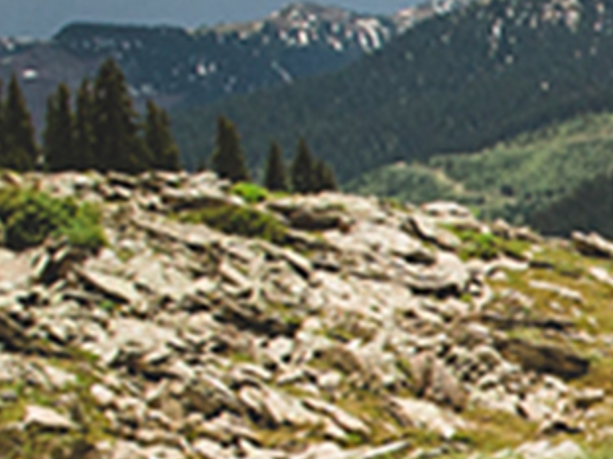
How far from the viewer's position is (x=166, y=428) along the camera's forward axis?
19.4 meters

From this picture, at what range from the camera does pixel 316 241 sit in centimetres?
3141

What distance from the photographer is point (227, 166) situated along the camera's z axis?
83547 mm

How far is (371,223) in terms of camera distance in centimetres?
3391

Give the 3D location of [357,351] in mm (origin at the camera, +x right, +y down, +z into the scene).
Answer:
(901, 1500, 23129)

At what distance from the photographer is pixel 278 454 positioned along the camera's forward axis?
63.8 ft

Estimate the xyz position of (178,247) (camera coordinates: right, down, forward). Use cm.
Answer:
(-128, 25, 2859)

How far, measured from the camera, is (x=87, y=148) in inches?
3640

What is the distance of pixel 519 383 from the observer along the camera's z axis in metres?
23.4

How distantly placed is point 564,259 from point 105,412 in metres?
15.4

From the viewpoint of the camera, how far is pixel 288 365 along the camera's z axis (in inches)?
888

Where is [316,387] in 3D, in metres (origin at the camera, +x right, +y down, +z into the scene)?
(0.43, 1.81, 21.97)

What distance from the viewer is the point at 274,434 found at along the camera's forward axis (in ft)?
66.6
